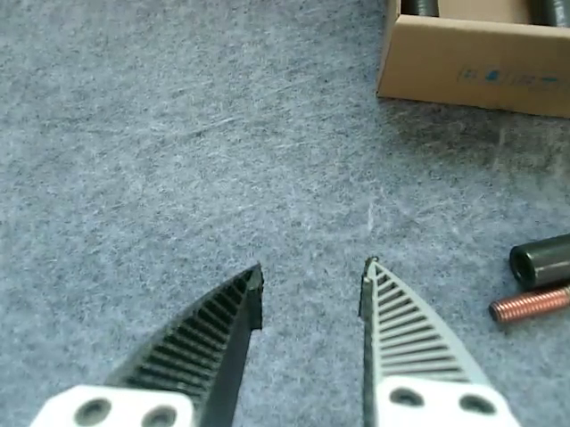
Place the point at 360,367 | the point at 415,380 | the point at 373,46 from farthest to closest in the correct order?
the point at 373,46, the point at 360,367, the point at 415,380

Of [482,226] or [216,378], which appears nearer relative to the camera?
[216,378]

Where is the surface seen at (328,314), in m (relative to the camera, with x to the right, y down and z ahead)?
(0.019, 0.043, 0.173)

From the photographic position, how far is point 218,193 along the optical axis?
19.4 centimetres

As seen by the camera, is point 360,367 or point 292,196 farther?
point 292,196

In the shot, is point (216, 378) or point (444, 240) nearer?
point (216, 378)

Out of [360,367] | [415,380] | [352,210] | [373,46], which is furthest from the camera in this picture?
[373,46]

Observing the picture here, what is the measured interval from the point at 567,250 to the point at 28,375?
23.1 cm

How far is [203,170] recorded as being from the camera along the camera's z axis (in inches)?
7.81

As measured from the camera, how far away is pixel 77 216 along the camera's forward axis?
0.197 meters

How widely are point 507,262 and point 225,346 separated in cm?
13.4

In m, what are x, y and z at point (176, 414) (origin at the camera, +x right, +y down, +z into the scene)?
(-0.020, 0.036, 0.073)

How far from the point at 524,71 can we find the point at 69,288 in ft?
0.722

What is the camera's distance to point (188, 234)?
0.189 metres

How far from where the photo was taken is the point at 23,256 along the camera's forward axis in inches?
7.62

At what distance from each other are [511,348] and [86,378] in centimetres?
17.7

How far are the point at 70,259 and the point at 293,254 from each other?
0.105 m

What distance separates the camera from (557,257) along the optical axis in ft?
0.517

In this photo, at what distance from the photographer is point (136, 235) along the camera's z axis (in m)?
0.191

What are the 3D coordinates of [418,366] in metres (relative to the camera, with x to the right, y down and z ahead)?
(0.028, 0.032, 0.085)

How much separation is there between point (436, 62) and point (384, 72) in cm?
2.3

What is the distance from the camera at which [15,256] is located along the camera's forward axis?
0.636 feet

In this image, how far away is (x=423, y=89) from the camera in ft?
0.622
